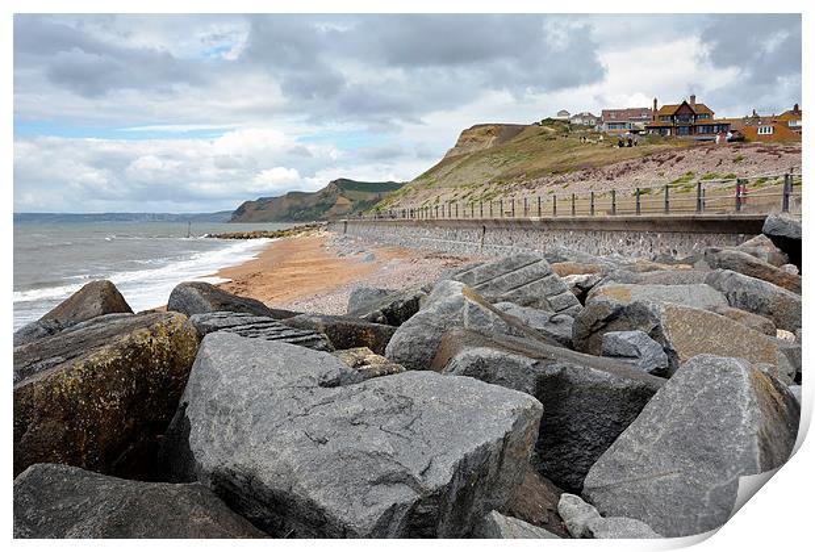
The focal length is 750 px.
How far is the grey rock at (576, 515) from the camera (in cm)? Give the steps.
Endpoints: (561, 493), (597, 518)
Actual size ≈ 25.5 cm
Size in the image = sqrt((597 - 561)^2 + (518 - 493)^2) = 44 px
Distance = focal length * actual size / size in the image = 750 * 25.5 / 44 = 434.7 cm
